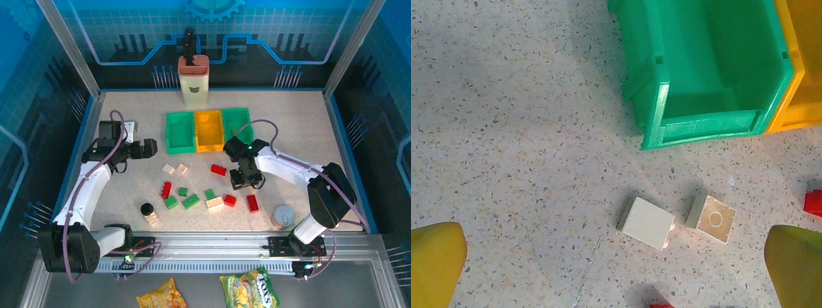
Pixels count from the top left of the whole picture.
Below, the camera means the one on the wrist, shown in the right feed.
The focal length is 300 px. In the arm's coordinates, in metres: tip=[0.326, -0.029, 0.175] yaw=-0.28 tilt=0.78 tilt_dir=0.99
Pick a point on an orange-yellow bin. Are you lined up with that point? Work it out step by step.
Orange-yellow bin: pixel (820, 29)
Going straight down, the gripper lands at: (558, 222)
Offset right in the picture ≈ 0.273 m
Offset up in the picture ≈ 0.202 m
Picture right, in the arm's axes = (cos(yaw), sin(yaw)) = (cos(-0.28), sin(-0.28)) = (0.961, -0.276)
Picture up, in the arm's axes = (-sin(yaw), cos(yaw)) = (0.276, 0.961)
Move = offset right * picture right + offset up * picture up = 0.273 * (0.961, -0.276) + 0.202 * (0.276, 0.961) = (0.318, 0.119) m
New position = tip + move = (0.326, -0.029) + (0.318, 0.119) = (0.644, 0.090) m
Length of the move = sqrt(0.318^2 + 0.119^2) = 0.340 m
Lined up (within 0.02 m)? 0.340 >= 0.02, so no
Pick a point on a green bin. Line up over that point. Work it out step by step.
Green bin: pixel (711, 45)
Going straight down, the gripper lands at: (558, 222)
Offset right in the picture ≈ 0.152 m
Offset up in the picture ≈ 0.180 m
Picture right, in the arm's axes = (cos(yaw), sin(yaw)) = (cos(-0.28), sin(-0.28)) = (0.961, -0.276)
Picture up, in the arm's axes = (-sin(yaw), cos(yaw)) = (0.276, 0.961)
Move = offset right * picture right + offset up * picture up = 0.152 * (0.961, -0.276) + 0.180 * (0.276, 0.961) = (0.196, 0.131) m
New position = tip + move = (0.326, -0.029) + (0.196, 0.131) = (0.522, 0.102) m
Length of the move = sqrt(0.196^2 + 0.131^2) = 0.236 m
Lined up to begin with (within 0.02 m)? 0.236 >= 0.02, so no
